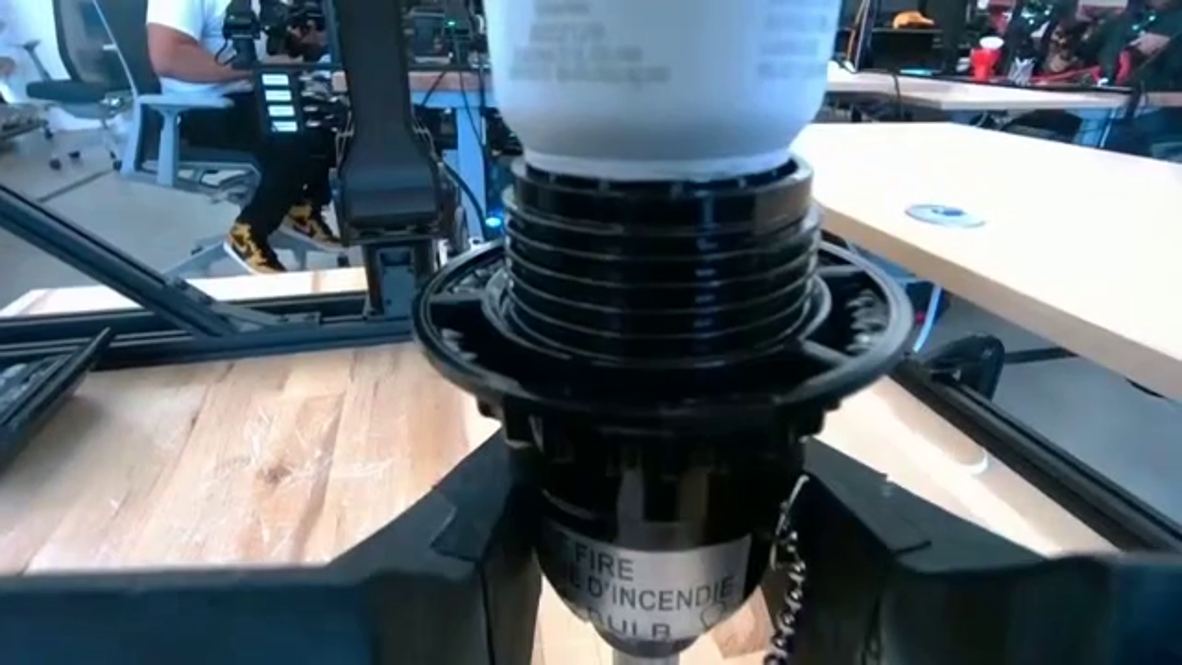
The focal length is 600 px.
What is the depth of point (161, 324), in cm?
41.6
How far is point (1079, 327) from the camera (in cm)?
41.7
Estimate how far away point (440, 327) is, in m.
0.08
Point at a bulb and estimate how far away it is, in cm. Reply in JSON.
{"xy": [658, 91], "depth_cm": 5.9}
